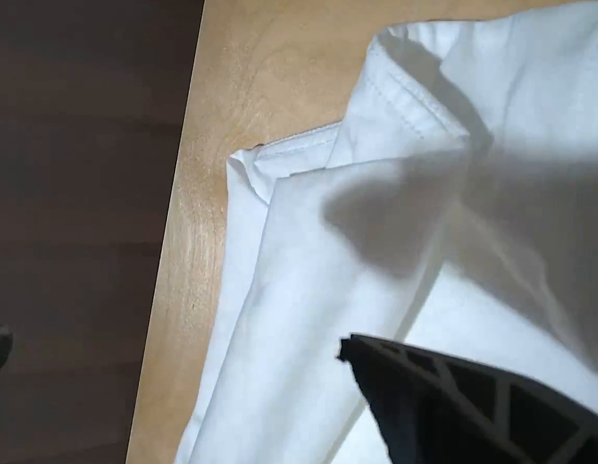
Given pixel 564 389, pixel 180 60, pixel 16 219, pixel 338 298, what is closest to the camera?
pixel 564 389

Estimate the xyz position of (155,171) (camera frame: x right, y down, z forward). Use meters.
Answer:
(-0.243, -0.104, 0.860)

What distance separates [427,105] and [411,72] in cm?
1.3

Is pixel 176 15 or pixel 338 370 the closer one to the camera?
pixel 338 370

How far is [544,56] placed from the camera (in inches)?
5.78

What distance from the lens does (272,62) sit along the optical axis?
242 millimetres

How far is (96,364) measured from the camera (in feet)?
3.038

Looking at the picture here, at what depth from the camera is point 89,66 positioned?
0.710 meters

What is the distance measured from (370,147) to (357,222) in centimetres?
2.5

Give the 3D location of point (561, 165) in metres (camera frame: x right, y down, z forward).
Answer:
(0.072, -0.018, 0.146)

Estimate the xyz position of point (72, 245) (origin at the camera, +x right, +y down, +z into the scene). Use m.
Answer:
(-0.372, 0.027, 0.801)

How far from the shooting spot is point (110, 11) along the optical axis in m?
0.701

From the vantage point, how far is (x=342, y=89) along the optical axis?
213 millimetres

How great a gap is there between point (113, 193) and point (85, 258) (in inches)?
4.95

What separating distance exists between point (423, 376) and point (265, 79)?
0.621ft

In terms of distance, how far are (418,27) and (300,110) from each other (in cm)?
7.0

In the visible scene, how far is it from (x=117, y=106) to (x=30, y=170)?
0.567 ft

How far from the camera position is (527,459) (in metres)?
0.069

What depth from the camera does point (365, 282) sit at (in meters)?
0.175

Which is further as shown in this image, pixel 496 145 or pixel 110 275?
pixel 110 275

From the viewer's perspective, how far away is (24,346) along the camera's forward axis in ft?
2.656

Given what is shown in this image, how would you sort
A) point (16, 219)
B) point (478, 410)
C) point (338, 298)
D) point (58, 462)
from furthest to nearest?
point (58, 462) → point (16, 219) → point (338, 298) → point (478, 410)
